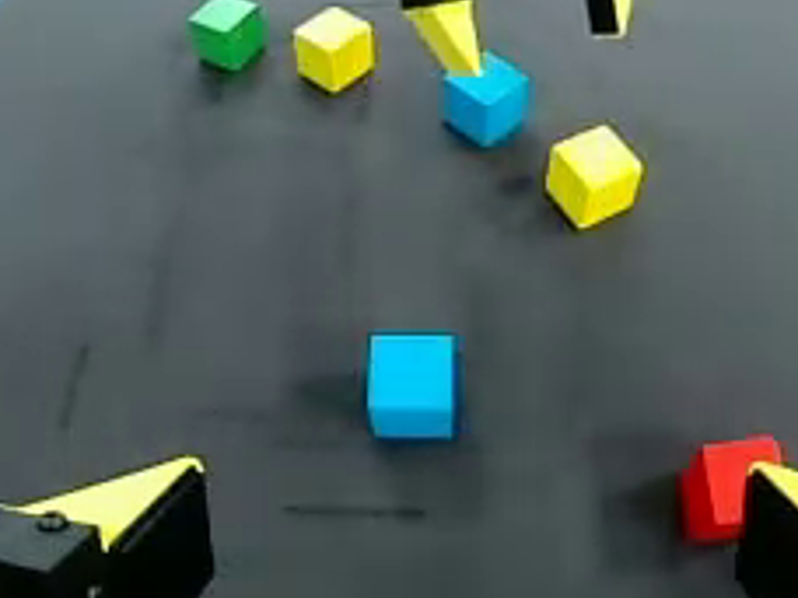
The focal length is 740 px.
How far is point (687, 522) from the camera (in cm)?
25.2
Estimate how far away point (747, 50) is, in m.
0.430
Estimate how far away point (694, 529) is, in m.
0.245
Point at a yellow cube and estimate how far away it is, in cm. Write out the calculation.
Pixel: (589, 169)
Edge pixels: (550, 196), (635, 154)
Span in the image = sqrt((635 - 550)^2 + (196 - 154)^2) = 95 px
True span: about 4.3 cm
Distance from the camera = focal length * true span / span in the image = 740 * 4.3 / 95 = 33.5 cm
